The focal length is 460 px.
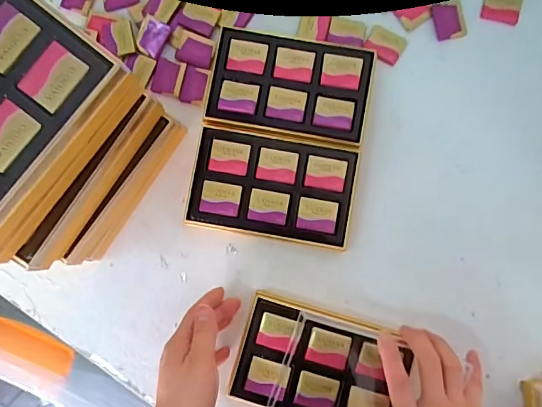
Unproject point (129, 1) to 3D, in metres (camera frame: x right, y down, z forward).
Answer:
(-0.161, -0.230, 0.521)

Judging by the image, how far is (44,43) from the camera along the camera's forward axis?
0.980ft

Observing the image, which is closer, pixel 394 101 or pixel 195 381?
pixel 195 381

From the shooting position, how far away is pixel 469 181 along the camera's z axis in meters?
0.49

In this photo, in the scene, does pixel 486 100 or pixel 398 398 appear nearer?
pixel 398 398

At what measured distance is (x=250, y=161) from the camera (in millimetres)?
465

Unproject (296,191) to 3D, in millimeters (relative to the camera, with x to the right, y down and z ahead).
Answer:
(26, -12, 461)

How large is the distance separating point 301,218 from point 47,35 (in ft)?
0.88

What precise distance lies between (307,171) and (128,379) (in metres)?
0.28

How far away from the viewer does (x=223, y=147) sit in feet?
1.53

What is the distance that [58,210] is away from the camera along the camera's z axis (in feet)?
1.18

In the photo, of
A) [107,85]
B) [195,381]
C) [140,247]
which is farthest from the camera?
[140,247]

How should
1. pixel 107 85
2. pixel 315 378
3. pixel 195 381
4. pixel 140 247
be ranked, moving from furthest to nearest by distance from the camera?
pixel 140 247
pixel 315 378
pixel 195 381
pixel 107 85

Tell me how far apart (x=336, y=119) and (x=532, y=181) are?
22.6 cm

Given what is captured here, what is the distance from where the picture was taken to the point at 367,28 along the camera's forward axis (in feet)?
1.66

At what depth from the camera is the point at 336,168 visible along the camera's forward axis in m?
0.46

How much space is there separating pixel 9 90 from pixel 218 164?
0.21m

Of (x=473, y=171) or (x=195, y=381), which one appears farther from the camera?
(x=473, y=171)

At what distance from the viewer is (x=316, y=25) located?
50.6 centimetres

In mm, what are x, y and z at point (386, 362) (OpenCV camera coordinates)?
(99, 137, 394)

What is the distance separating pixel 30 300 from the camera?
488 mm

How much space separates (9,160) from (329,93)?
0.990ft

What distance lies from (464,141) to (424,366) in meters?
0.24
